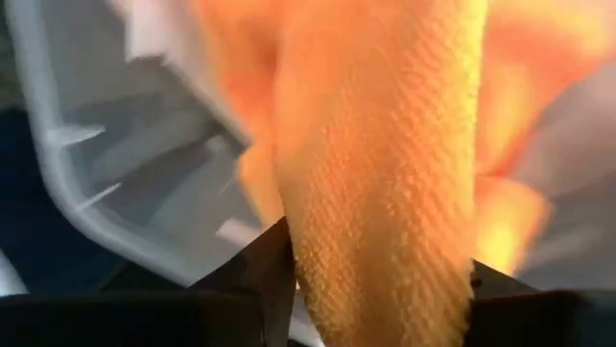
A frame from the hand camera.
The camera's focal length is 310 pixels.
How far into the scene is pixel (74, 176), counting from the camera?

It's 15.0cm away.

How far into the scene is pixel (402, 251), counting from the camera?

It's 6.5cm away.

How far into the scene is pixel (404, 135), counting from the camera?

It's 6.9cm away.

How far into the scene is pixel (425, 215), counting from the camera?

It's 6.4cm away.

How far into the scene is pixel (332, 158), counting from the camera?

It's 7.6cm away.

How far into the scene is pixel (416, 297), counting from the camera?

It's 6.3cm away.

